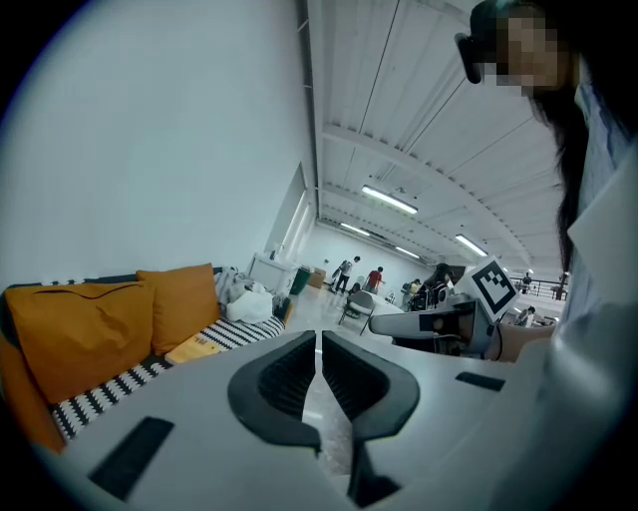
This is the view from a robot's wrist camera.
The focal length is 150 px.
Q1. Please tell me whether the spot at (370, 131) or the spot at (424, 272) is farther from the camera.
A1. the spot at (424, 272)

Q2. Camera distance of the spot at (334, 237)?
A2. ~4.59 metres

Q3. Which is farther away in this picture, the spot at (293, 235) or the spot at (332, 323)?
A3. the spot at (293, 235)

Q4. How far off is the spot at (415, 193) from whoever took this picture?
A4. ~2.48 metres

